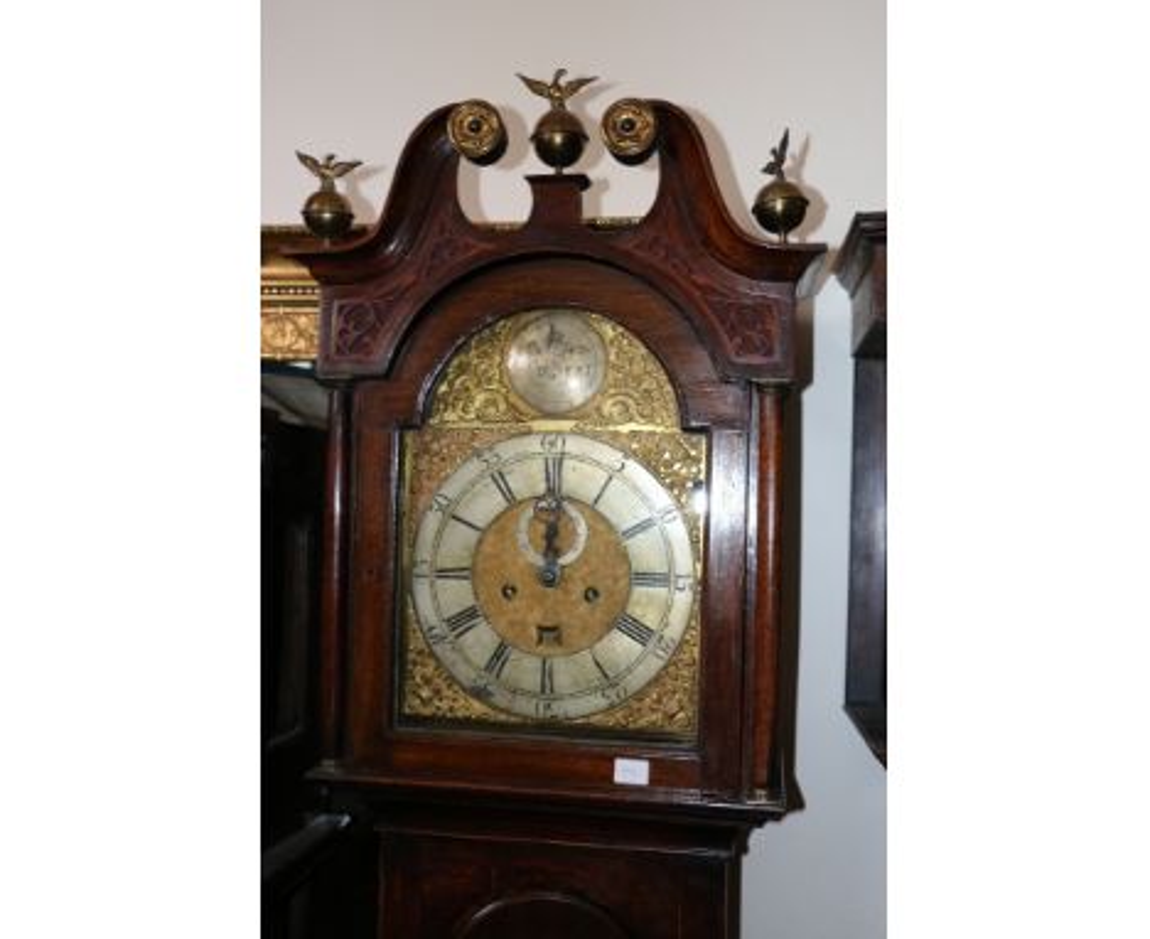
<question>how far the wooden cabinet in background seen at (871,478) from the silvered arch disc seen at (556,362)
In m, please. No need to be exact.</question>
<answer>0.4 metres.</answer>
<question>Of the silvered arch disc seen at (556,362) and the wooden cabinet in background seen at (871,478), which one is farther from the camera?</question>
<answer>The wooden cabinet in background.</answer>
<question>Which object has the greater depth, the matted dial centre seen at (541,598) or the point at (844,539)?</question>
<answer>The point at (844,539).</answer>
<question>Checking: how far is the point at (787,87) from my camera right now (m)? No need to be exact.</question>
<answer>1.7 metres.</answer>
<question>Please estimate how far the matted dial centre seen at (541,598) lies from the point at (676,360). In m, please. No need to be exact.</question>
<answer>0.3 metres.</answer>
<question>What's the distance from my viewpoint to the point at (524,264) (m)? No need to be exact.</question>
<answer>1.4 metres.</answer>
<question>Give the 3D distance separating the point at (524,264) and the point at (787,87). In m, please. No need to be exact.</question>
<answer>0.5 metres.</answer>
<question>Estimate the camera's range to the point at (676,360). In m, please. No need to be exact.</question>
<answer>1.4 metres.</answer>
